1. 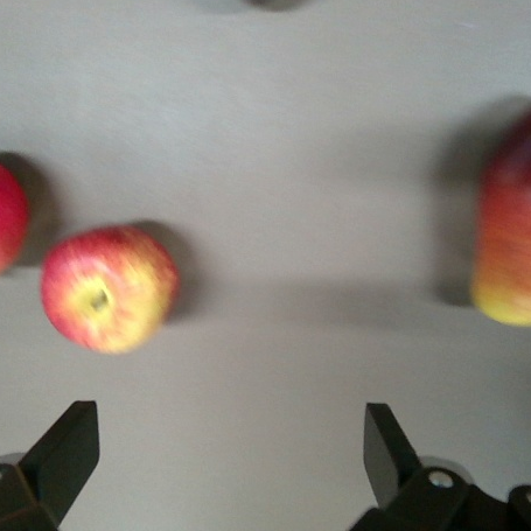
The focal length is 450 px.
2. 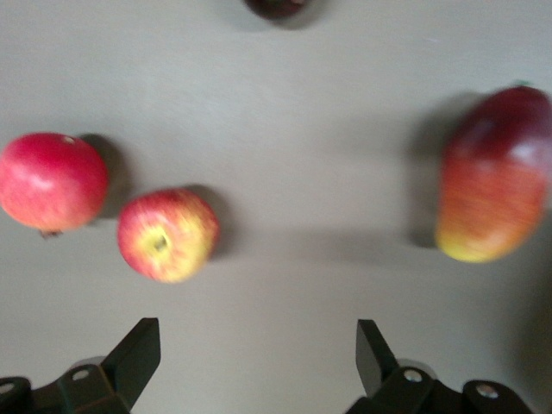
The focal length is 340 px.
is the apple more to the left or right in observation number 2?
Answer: Left.
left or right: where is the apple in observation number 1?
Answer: Left.
